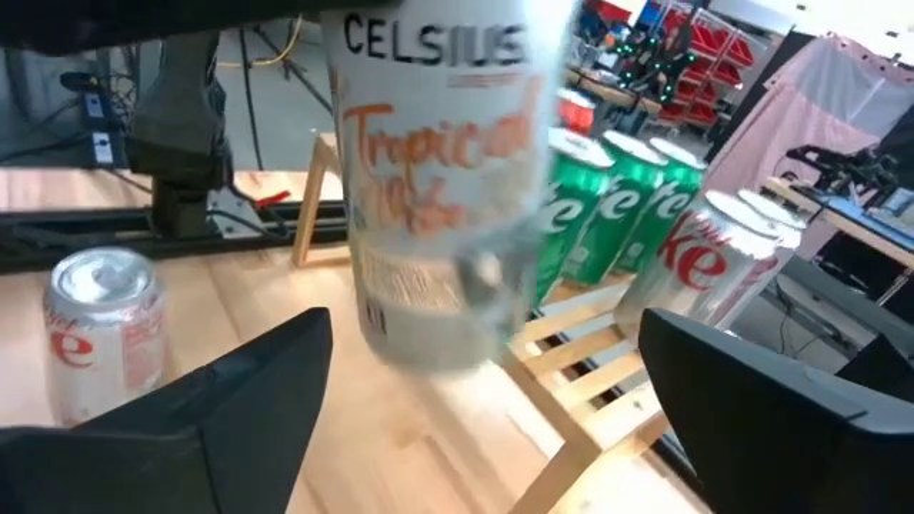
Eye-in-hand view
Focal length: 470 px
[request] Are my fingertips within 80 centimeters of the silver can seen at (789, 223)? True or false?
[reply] True.
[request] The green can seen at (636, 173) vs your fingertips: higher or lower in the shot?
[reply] Higher.
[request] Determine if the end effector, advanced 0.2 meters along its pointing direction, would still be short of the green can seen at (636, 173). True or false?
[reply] True.
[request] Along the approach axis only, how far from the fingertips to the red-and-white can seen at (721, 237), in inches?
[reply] 7
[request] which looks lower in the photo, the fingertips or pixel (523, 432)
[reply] Pixel (523, 432).
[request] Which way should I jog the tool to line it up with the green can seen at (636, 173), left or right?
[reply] right
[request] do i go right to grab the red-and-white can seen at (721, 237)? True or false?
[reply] True.
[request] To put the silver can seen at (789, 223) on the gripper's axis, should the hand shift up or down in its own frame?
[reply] down
